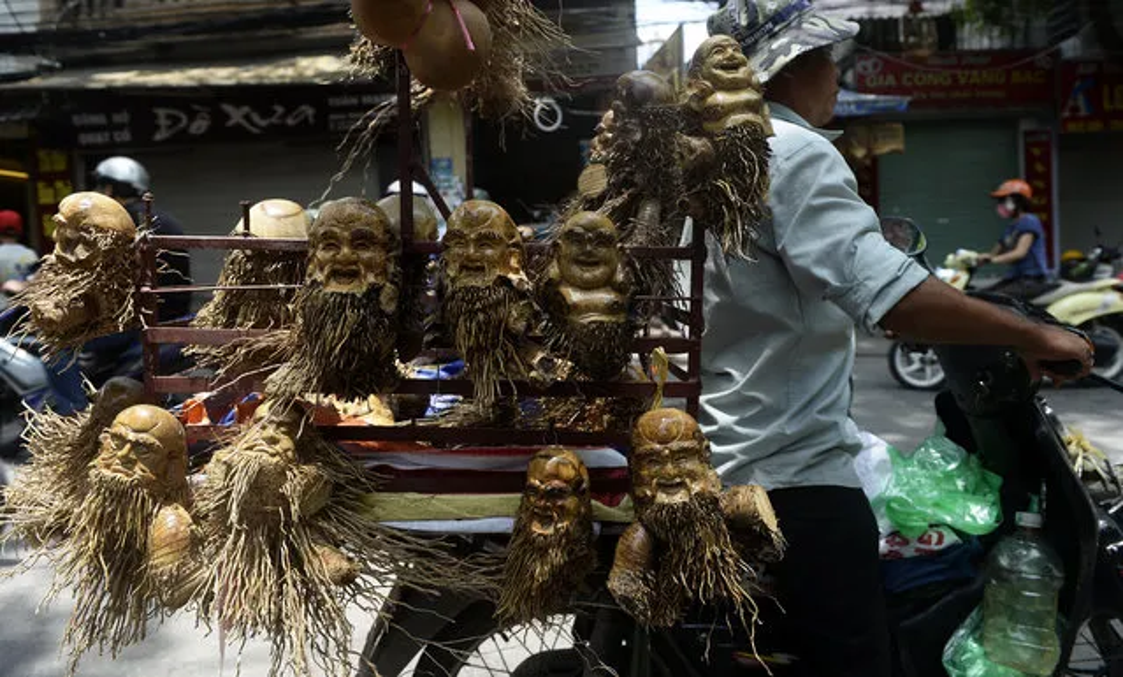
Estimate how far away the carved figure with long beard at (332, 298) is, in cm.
149.3
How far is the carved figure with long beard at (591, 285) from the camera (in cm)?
150.1
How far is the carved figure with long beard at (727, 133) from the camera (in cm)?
159.6
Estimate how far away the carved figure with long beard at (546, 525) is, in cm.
151.2
